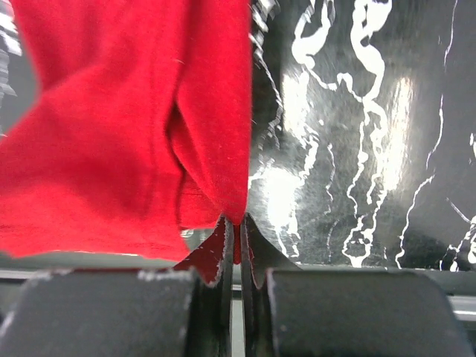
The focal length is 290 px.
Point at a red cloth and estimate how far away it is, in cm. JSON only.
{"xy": [128, 154], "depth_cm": 20.5}
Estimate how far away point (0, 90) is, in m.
0.23
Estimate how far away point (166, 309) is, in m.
0.04
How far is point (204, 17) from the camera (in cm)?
18.2
